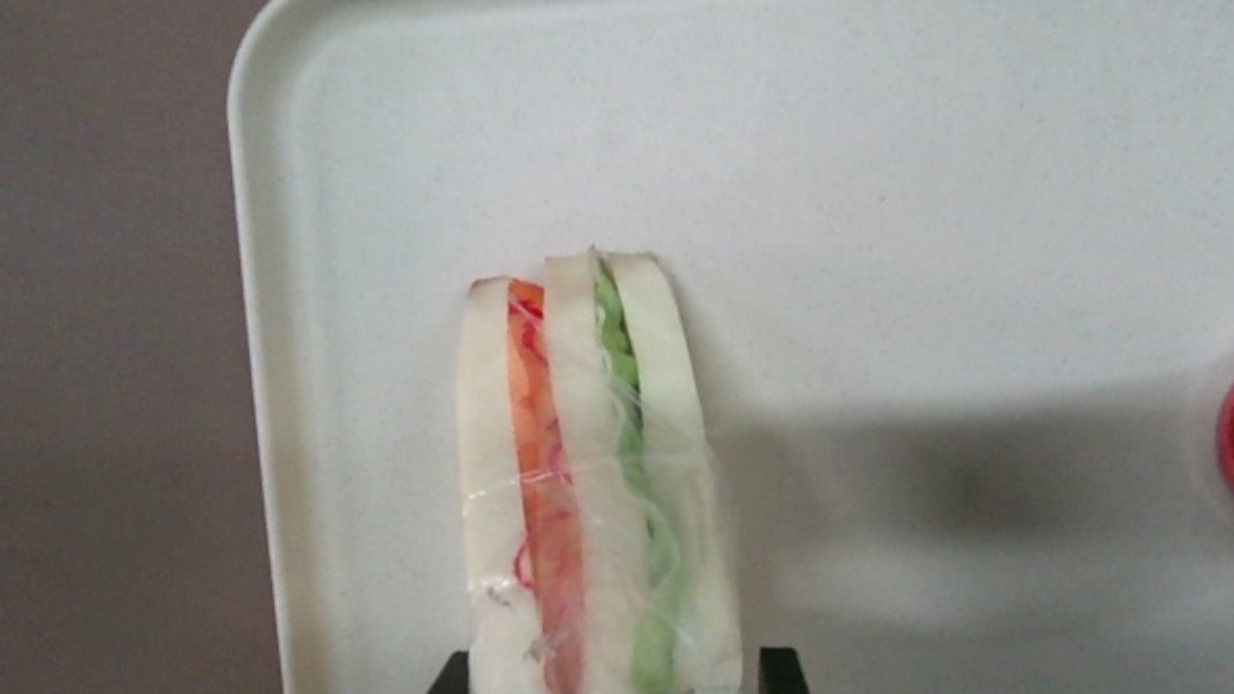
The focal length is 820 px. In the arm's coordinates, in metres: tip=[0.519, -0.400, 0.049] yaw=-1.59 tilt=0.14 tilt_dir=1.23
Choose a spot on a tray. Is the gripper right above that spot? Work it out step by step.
Tray: at (941, 147)
Where the gripper would land: (616, 648)
Error right in the image ≈ 0.069 m
Error up in the image ≈ 0.102 m
Image right, in the arm's axes = (cos(yaw), sin(yaw)) = (cos(-1.59), sin(-1.59)) = (-0.019, -1.000)
Image up, in the arm's axes = (-sin(yaw), cos(yaw)) = (1.000, -0.019)
Move = error right * image right + error up * image up = 0.069 * (-0.019, -1.000) + 0.102 * (1.000, -0.019) = (0.101, -0.071) m
Target = tip + move = (0.519, -0.400) + (0.101, -0.071) = (0.620, -0.471) m
Distance to move = sqrt(0.101^2 + (-0.071)^2) = 0.123 m
Lined up (within 0.02 m)? 0.123 >= 0.02, so no
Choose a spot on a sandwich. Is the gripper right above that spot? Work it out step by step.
Sandwich: at (600, 481)
Where the gripper would land: (616, 648)
Error right in the image ≈ 0.001 m
Error up in the image ≈ 0.038 m
Image right, in the arm's axes = (cos(yaw), sin(yaw)) = (cos(-1.59), sin(-1.59)) = (-0.019, -1.000)
Image up, in the arm's axes = (-sin(yaw), cos(yaw)) = (1.000, -0.019)
Move = error right * image right + error up * image up = 0.001 * (-0.019, -1.000) + 0.038 * (1.000, -0.019) = (0.038, -0.002) m
Target = tip + move = (0.519, -0.400) + (0.038, -0.002) = (0.557, -0.402) m
Distance to move = sqrt(0.038^2 + (-0.002)^2) = 0.038 m
Lined up (within 0.02 m)? 0.038 >= 0.02, so no
